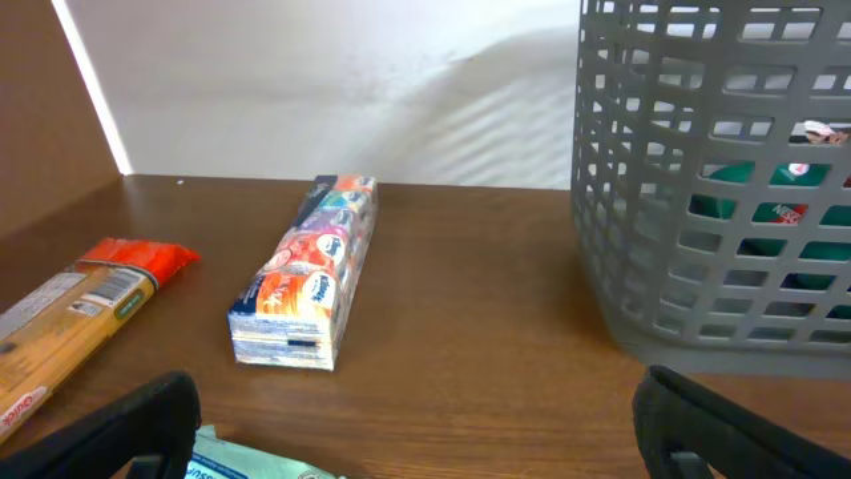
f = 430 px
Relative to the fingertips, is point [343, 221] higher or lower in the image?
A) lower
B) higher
B
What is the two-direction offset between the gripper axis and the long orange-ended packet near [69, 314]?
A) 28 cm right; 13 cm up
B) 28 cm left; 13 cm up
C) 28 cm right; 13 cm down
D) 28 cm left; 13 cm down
D
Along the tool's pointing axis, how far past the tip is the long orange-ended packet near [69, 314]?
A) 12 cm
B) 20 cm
B
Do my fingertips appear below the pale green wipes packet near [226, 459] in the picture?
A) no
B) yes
A
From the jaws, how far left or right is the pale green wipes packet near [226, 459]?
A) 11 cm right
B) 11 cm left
B
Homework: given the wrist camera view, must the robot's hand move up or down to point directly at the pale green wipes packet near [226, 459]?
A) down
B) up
A
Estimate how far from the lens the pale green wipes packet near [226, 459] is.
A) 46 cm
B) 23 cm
B
